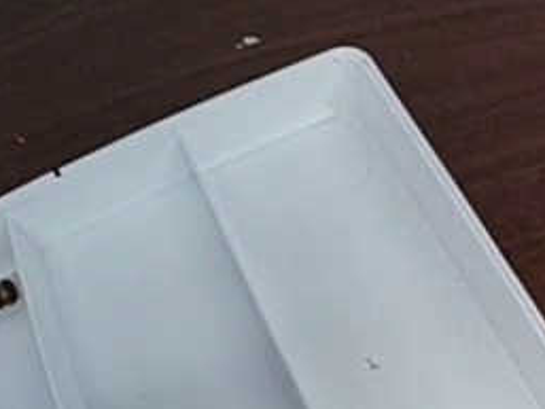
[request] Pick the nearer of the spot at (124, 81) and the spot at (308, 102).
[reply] the spot at (308, 102)
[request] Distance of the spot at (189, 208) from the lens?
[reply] 30.8 centimetres
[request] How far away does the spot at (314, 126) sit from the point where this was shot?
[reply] 32.1 centimetres
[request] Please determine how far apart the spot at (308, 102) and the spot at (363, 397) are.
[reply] 12.9 centimetres
